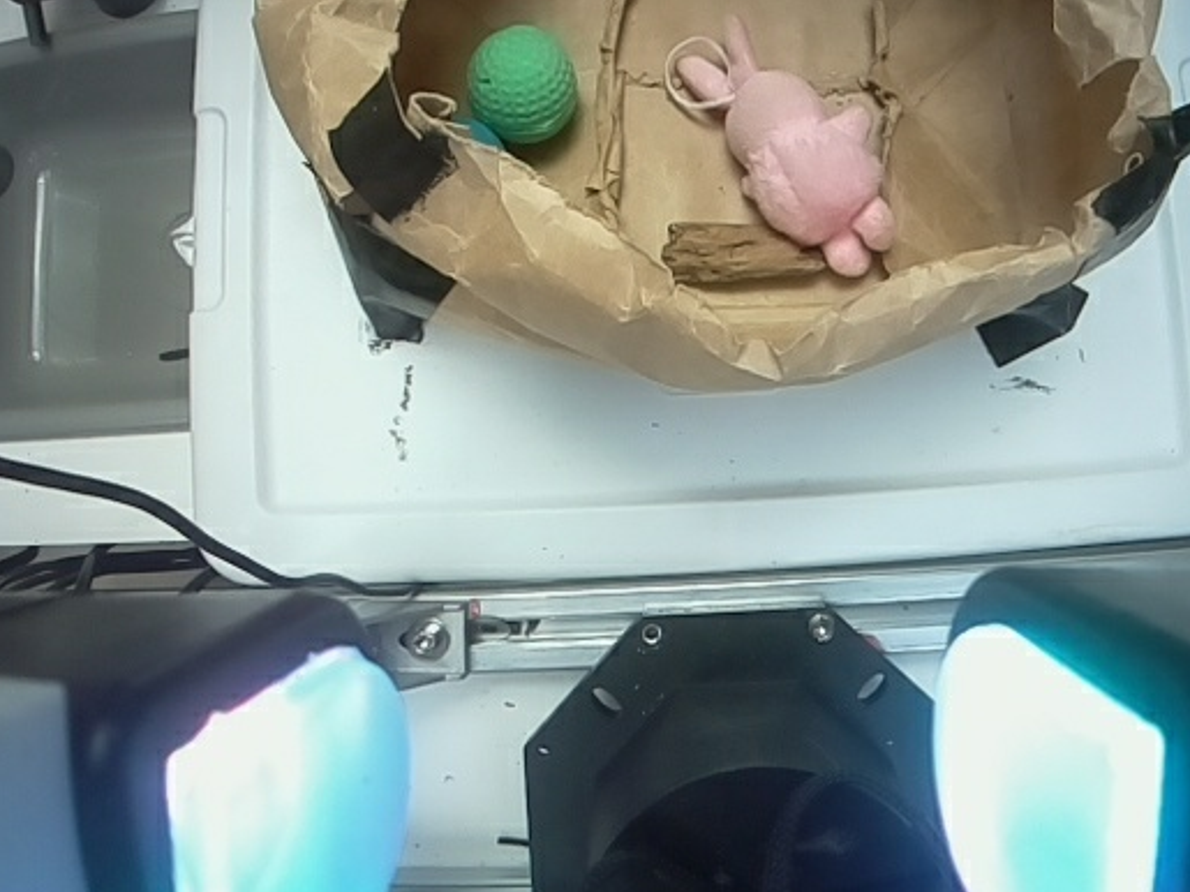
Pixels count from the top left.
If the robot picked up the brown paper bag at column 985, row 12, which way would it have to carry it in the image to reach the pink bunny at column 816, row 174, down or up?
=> down
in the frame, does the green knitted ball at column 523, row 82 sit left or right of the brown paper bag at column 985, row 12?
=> left
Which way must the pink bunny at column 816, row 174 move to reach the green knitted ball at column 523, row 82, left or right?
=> left
